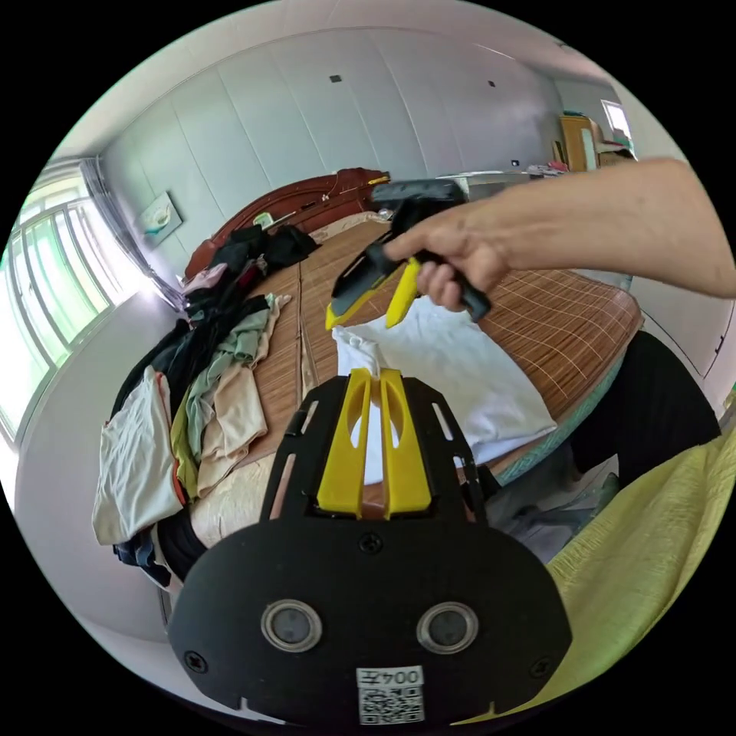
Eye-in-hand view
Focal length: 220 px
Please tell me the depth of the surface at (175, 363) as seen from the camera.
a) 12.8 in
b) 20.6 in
b
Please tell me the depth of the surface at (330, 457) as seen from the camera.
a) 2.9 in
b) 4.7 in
a
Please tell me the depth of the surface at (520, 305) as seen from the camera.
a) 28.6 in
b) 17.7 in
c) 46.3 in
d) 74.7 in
b
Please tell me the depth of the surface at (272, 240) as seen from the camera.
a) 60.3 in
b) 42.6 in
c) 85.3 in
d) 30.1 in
a
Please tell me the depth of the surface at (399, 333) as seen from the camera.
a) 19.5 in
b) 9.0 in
a
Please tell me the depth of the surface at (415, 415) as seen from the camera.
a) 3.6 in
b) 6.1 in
a
